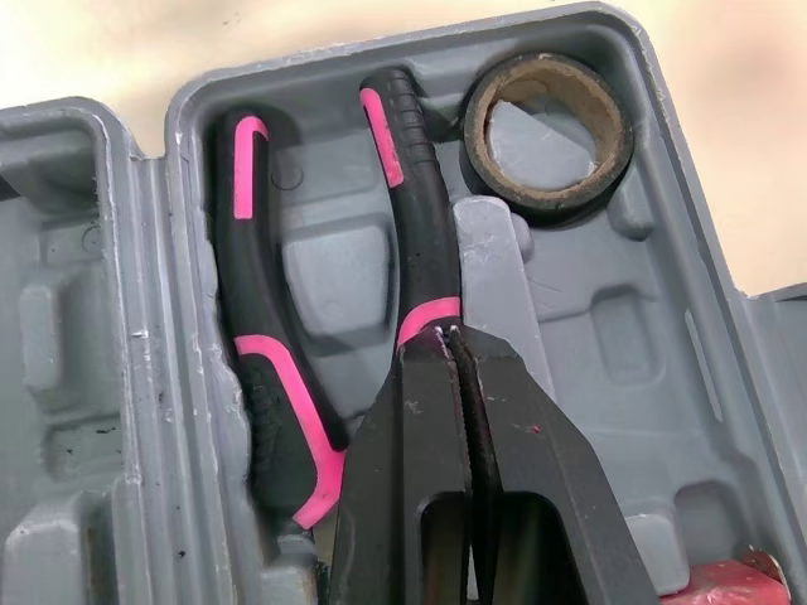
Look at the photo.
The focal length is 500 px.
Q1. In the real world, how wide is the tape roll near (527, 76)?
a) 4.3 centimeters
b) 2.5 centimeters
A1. a

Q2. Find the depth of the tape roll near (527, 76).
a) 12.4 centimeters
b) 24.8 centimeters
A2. a

